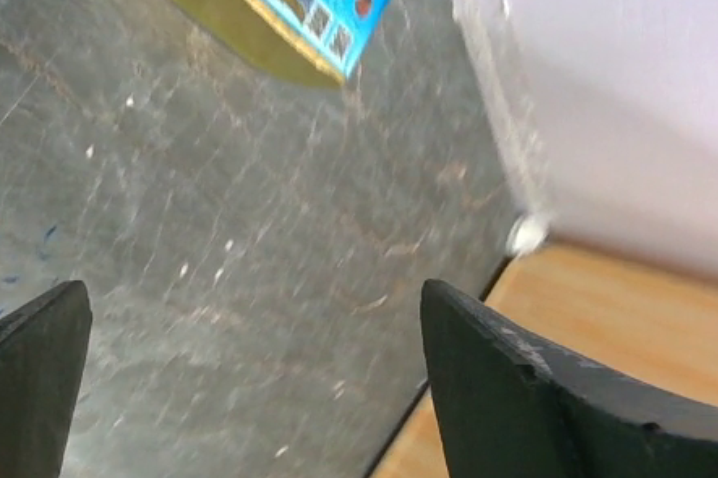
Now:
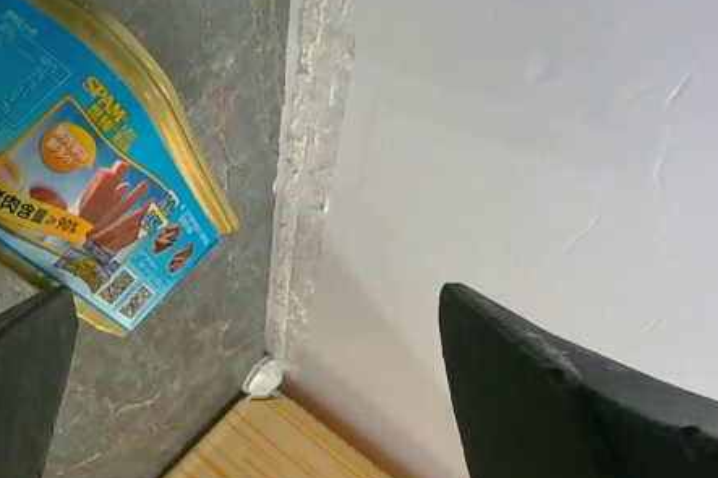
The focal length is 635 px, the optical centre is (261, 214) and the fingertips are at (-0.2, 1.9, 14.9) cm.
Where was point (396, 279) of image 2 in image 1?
[601, 35]
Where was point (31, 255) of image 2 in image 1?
out of view
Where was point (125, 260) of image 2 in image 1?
out of view
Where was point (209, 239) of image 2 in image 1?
out of view
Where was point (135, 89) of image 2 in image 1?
out of view
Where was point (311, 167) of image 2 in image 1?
out of view
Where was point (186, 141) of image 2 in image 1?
out of view
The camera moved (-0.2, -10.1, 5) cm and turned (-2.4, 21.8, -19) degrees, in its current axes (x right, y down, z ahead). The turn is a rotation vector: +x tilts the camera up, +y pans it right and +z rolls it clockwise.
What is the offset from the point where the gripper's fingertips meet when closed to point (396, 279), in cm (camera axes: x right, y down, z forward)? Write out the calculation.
Same point in image 1: (601, 35)
Lens distortion: small
Corrected for the turn = (601, 35) rotated by (2.4, -21.8, 19) degrees = (375, 101)
Shift in y = 101 - 279 = -178 px
Pixels from centre = 101 - 214 = -113 px
Depth = (focal length * move down - pixels from centre * move ahead) / shift = (635 * (-10.1) - (-113) * 5) / (-178) = (-6413.5 - (-565)) / (-178) = -5848.5 / (-178) = 32.9 cm
Right of the camera = (x - centre x) * depth / focal length = (396 - 261) * 32.9 / 635 = 7.0 cm
Down from the camera = (y - centre y) * depth / focal length = (279 - 214) * 32.9 / 635 = 3.4 cm
From the fingertips = (right, down, depth) - fingertips = (7.0, 3.4, 32.9) - (-0.2, 1.9, 14.9) = (7.2, 1.5, 18.0) cm
Would closing now pinch that exact spot? no
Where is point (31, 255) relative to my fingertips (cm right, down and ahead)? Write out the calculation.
Same point in image 1: out of view, so can't triangulate
Depth by eye: about 13.3 cm
Right of the camera = (x - centre x) * depth / focal length = (31 - 261) * 13.3 / 635 = -4.8 cm
Down from the camera = (y - centre y) * depth / focal length = (255 - 214) * 13.3 / 635 = 0.9 cm
From the fingertips = (right, down, depth) - fingertips = (-4.8, 0.9, 13.3) - (-0.2, 1.9, 14.9) = (-4.6, -1.0, -1.6) cm
Would closing now pinch that exact spot? no
